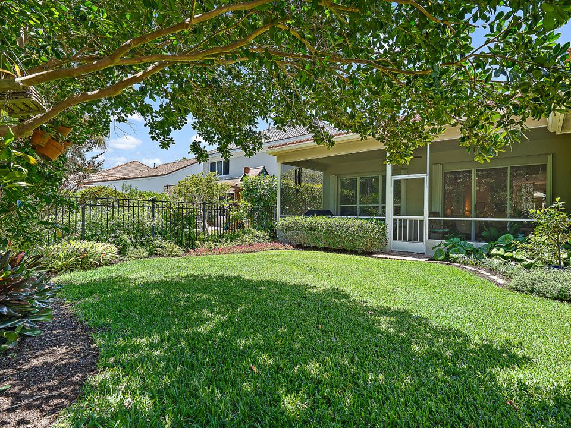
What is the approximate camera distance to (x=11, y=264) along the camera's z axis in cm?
310

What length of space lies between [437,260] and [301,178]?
22.9ft

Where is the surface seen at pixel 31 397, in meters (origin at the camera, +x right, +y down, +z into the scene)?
(-1.76, 1.27, 1.99)

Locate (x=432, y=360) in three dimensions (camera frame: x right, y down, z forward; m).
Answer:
(1.29, 1.28, 2.49)

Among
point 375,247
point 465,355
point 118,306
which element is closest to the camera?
point 465,355

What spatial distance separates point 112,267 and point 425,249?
875 centimetres

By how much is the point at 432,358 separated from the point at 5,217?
14.6ft

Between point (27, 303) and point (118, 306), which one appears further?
point (118, 306)

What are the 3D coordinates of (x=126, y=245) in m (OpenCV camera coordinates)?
(-4.67, 0.94, 8.40)

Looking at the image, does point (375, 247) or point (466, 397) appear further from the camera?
point (375, 247)

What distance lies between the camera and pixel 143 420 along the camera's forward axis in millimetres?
1724

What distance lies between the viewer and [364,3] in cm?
197

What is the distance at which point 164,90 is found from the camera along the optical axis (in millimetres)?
4818

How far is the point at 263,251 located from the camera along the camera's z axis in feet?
32.4

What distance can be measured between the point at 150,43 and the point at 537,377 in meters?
5.24

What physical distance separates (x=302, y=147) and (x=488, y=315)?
28.6 ft

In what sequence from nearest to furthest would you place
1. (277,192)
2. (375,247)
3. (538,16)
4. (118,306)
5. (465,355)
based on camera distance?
(538,16), (465,355), (118,306), (375,247), (277,192)

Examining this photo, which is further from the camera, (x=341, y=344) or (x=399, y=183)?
(x=399, y=183)

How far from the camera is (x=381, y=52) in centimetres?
361

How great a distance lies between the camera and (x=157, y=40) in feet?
12.8

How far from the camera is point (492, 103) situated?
367 centimetres

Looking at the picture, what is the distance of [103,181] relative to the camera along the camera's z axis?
90.7ft

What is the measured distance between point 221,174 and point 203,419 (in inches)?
933
